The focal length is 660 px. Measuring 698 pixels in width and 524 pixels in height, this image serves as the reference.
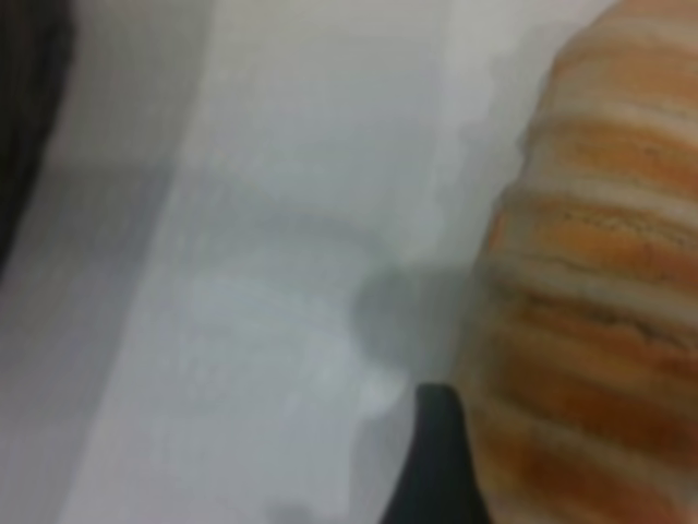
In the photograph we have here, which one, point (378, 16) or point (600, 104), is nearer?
point (600, 104)

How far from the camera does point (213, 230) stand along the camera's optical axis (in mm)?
184

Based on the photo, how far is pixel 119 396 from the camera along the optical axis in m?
0.18

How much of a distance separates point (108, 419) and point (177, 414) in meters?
0.02

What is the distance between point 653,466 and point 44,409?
14.7 centimetres

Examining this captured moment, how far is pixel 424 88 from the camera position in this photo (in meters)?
0.19

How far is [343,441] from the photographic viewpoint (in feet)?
0.57

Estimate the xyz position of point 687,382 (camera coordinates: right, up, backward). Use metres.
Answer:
(0.070, -0.023, -0.135)

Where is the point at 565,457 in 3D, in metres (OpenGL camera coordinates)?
(0.044, -0.038, -0.132)

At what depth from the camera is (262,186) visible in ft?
0.61

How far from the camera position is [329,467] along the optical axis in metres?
0.17

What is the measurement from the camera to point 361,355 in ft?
0.58

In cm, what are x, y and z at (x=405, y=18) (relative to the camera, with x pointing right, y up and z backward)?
(1.8, 7.2, -19.2)

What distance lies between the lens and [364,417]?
0.18m

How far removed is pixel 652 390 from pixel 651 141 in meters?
0.05

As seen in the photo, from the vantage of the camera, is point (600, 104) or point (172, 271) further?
point (172, 271)

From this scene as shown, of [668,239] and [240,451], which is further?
[240,451]

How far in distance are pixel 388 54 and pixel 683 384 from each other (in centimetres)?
11.6

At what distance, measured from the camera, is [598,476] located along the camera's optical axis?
0.430 ft

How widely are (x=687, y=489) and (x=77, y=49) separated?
7.44 inches

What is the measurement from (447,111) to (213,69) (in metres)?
0.07
